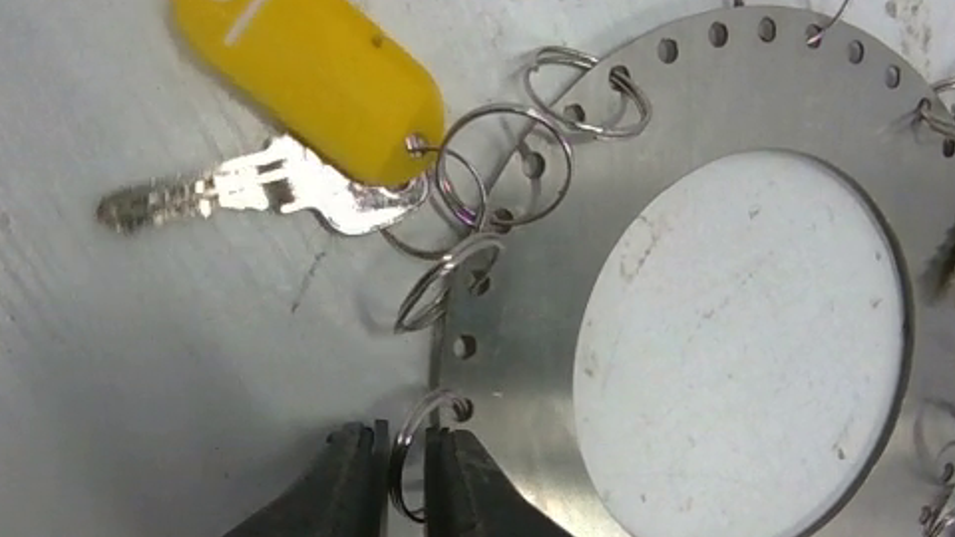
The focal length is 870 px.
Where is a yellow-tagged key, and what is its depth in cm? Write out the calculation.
Location: (267, 18)
Edges: (265, 106), (354, 4)
Size in the image = sqrt((354 - 265)**2 + (106 - 4)**2) = 135 px
Real size ~ 2.2 cm
Depth = focal length * real size / size in the image = 870 * 2.2 / 135 = 14.2 cm
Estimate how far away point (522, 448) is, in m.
0.161
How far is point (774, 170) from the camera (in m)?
0.173
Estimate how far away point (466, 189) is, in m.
0.151
